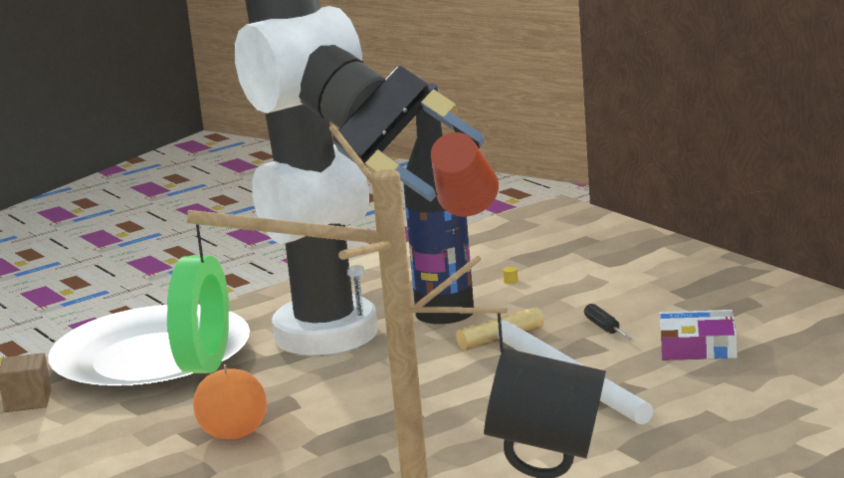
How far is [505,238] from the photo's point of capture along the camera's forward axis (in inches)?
99.54

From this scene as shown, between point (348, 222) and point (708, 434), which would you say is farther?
point (348, 222)

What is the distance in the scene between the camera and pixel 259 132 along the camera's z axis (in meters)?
6.013

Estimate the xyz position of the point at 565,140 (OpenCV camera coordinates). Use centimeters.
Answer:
(42.6, -29.0, 524.5)

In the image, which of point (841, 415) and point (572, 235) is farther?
point (572, 235)

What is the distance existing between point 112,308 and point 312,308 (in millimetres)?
2533

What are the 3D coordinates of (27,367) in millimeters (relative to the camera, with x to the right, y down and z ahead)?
(-467, 153, 2097)

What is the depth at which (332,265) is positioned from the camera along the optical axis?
7.135ft

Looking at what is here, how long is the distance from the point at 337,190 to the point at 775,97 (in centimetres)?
61.9

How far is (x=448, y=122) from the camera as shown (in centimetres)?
191.0

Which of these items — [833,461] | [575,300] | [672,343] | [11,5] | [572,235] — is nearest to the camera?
[833,461]

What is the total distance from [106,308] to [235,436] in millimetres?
2740

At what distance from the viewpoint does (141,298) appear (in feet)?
15.354

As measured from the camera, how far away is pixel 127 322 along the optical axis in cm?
230.8

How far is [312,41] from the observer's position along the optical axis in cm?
195.1

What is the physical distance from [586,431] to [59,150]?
168.91 inches

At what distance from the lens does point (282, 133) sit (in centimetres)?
212.6
